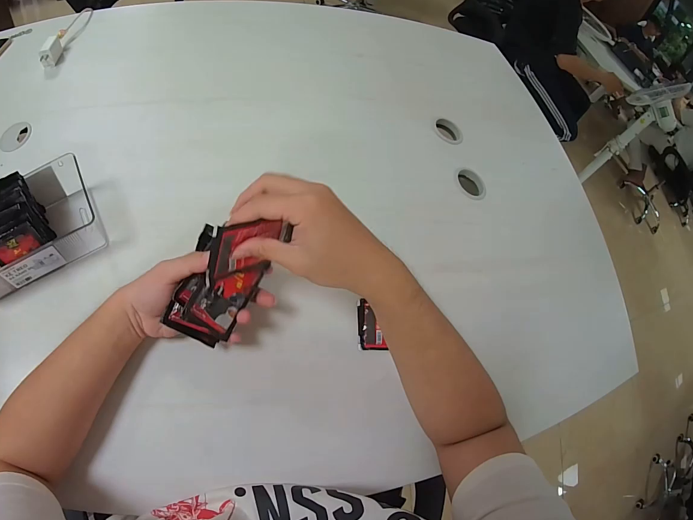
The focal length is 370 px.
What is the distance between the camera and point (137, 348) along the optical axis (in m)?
0.341

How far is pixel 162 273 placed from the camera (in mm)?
322

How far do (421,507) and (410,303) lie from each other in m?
0.430

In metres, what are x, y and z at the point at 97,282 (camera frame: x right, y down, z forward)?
(-0.295, 0.030, 0.367)

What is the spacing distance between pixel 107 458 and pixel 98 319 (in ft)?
0.522

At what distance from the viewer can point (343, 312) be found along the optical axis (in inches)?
17.85

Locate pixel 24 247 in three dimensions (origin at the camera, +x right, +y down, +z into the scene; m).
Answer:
(-0.346, -0.011, 0.286)

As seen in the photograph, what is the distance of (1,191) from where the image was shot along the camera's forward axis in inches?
10.73

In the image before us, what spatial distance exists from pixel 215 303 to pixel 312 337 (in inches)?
5.39

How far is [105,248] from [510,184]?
69.1 centimetres

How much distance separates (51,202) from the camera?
1.243 feet

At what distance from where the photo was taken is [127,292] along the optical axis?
330 mm

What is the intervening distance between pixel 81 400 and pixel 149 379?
0.290 feet

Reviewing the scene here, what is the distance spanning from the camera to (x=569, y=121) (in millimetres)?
1586

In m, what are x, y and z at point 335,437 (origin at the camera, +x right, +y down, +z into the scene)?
(-0.005, 0.202, 0.387)

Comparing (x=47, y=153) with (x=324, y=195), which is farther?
(x=47, y=153)

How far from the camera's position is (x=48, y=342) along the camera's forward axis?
30.3cm

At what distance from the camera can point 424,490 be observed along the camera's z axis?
534 mm

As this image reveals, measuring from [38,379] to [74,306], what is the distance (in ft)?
0.359
